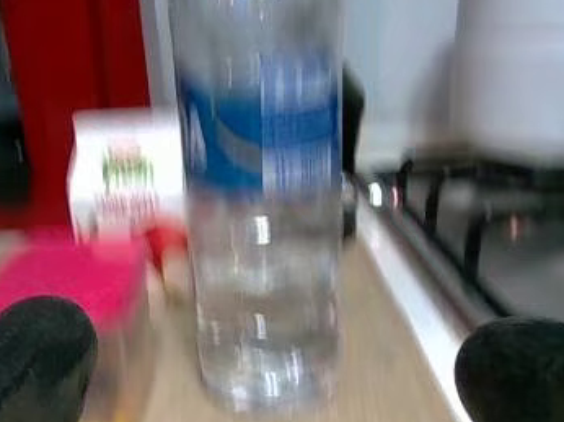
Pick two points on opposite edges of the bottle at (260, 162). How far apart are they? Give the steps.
Actual size ≈ 5.7 cm
Opposite edges: (186, 162), (339, 162)
Size in pixels = 339 − 186 = 153 px
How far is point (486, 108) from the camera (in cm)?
53.2
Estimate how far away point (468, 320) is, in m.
0.36
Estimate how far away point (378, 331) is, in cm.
35.7
